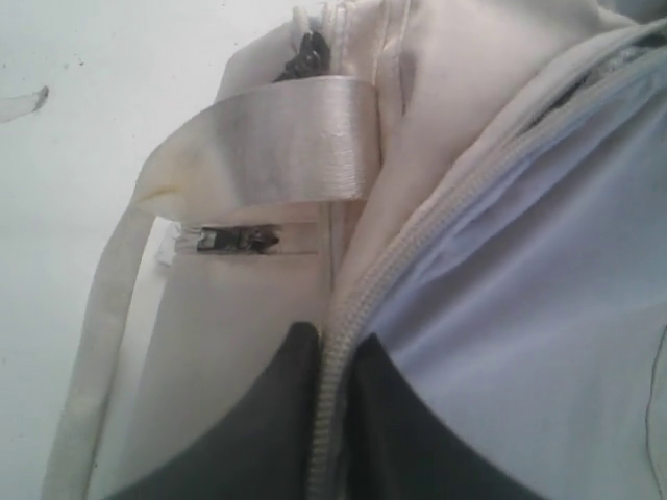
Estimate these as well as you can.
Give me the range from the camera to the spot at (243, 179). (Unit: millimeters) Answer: about 180 millimeters
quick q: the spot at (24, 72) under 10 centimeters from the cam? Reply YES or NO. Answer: NO
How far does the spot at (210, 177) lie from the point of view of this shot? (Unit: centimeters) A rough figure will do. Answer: about 20 centimeters
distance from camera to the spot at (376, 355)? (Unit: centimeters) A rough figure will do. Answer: about 10 centimeters
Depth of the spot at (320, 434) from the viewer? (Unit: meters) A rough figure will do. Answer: about 0.09 meters
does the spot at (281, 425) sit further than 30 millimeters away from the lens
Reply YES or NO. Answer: YES
